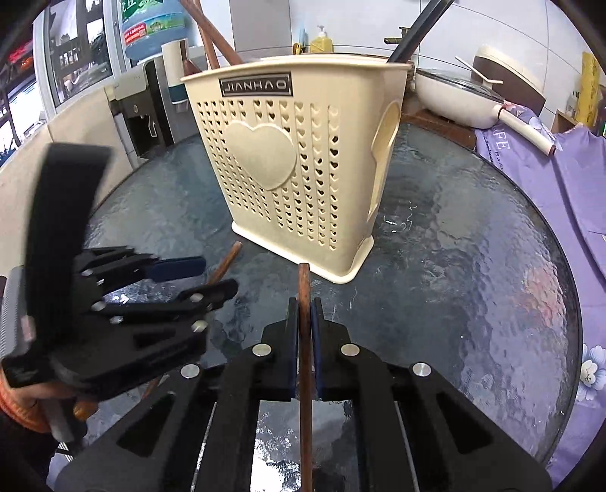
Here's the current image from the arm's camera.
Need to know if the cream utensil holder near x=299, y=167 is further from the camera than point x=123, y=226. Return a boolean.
False
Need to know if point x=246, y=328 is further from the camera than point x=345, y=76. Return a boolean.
True
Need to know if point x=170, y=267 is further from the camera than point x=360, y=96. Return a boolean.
True
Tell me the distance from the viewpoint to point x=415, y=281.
Around 7.2 inches.
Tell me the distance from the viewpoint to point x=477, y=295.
Around 6.5 inches.
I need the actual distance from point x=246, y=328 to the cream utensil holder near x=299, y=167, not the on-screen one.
Around 4.7 inches.
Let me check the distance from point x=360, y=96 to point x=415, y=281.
Around 6.2 inches.
